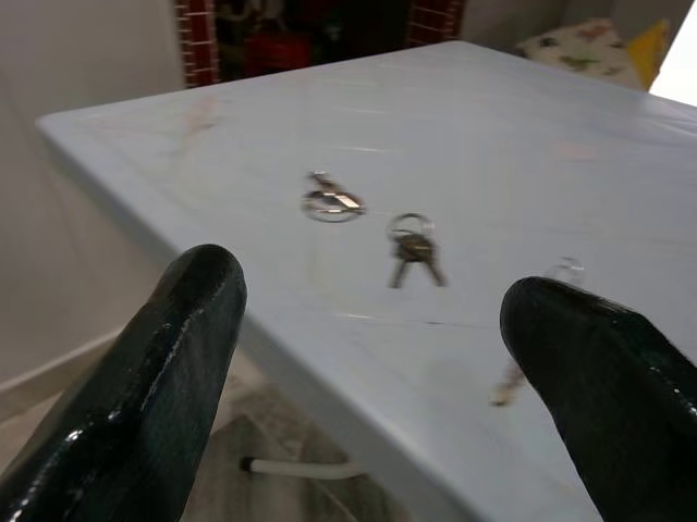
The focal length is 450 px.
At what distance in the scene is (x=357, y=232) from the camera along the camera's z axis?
1.056 feet

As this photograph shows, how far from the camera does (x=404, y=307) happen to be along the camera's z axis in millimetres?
264

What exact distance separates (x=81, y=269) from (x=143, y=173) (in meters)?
0.673

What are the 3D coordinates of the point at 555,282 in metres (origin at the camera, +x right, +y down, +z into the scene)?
(0.042, 0.005, 0.095)

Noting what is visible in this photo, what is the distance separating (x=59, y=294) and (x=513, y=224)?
92.2 centimetres

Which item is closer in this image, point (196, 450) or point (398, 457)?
point (196, 450)

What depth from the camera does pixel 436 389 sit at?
0.219m

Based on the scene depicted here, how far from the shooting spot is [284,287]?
0.884 ft

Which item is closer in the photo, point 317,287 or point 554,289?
point 554,289

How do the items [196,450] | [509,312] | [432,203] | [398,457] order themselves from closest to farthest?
[196,450] < [509,312] < [398,457] < [432,203]

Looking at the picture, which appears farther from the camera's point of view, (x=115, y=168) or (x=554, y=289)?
(x=115, y=168)

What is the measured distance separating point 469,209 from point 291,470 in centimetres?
69.7

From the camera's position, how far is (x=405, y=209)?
1.155ft

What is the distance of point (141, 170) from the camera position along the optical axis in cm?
37.3

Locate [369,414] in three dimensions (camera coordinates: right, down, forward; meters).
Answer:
(0.006, 0.072, 0.207)

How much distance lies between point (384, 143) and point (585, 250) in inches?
8.68

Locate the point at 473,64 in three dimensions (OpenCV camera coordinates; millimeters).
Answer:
(222, -377, 856)

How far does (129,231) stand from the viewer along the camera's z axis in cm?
34.2

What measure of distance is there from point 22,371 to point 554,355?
1.138 meters

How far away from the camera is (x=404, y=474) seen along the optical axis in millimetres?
200

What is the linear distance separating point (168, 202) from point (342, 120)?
0.236 metres

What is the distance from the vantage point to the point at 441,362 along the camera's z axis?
9.16 inches

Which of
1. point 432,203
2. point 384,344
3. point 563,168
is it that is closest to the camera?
point 384,344
